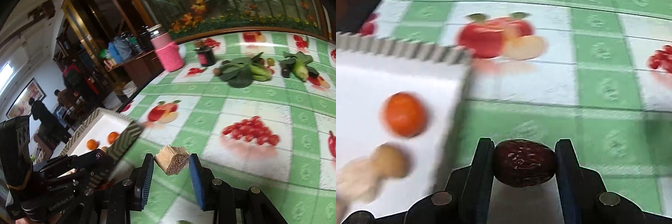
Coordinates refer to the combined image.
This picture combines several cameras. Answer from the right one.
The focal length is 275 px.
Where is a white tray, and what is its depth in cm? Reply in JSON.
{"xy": [349, 94], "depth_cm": 20.5}
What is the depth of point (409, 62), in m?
0.213
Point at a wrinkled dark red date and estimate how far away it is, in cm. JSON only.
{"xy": [525, 165], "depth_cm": 10.9}
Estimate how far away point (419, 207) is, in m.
0.073
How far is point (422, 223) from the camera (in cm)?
6.6
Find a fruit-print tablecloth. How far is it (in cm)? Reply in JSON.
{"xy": [598, 22], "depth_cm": 29.5}
